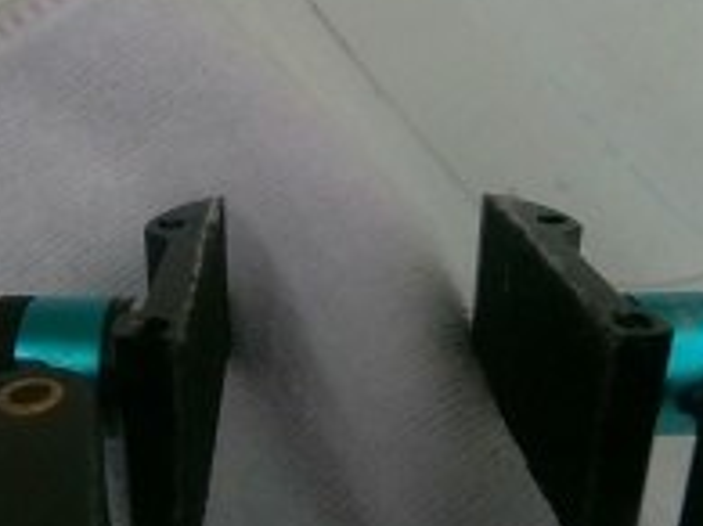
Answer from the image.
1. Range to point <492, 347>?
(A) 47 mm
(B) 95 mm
(B)
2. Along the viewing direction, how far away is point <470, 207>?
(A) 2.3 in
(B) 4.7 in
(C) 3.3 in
(B)
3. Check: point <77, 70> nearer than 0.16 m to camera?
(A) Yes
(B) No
(A)
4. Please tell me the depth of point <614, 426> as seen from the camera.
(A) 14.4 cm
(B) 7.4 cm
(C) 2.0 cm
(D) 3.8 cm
(B)
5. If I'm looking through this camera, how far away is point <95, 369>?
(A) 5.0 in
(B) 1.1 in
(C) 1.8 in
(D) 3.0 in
(D)
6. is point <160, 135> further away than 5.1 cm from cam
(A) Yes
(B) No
(A)
